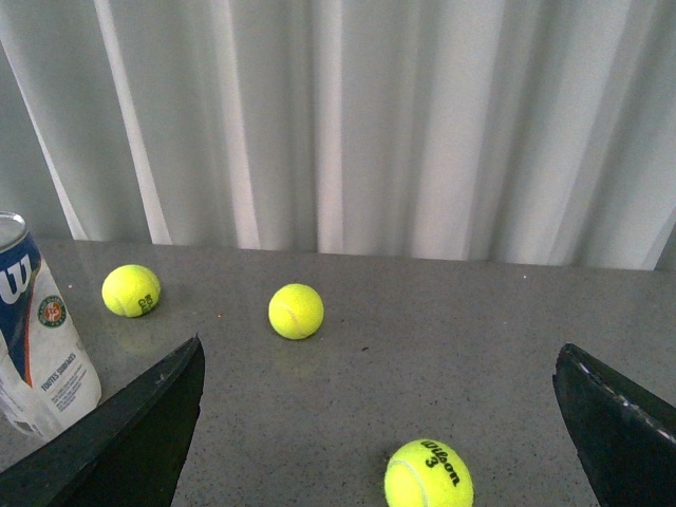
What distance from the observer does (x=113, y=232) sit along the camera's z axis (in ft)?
2.476

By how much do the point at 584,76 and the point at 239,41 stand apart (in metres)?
0.455

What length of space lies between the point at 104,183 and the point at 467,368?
638mm

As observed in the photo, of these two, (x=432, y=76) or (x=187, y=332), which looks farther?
(x=432, y=76)

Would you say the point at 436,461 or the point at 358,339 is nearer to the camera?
the point at 436,461

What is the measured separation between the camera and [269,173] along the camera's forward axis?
0.664m

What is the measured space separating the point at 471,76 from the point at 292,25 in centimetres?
25.1

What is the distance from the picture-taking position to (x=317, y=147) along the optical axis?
2.108 feet

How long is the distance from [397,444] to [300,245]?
1.404ft

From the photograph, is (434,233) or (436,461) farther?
(434,233)

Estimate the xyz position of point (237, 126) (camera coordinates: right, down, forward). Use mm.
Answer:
(-148, -193, 613)

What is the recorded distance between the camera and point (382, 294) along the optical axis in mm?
617

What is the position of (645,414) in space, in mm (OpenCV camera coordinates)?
(54, 27, 73)

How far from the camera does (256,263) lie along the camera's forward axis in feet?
2.263

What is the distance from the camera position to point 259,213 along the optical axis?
69.4 centimetres

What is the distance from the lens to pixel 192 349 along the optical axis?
92mm

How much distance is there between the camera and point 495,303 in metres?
0.600
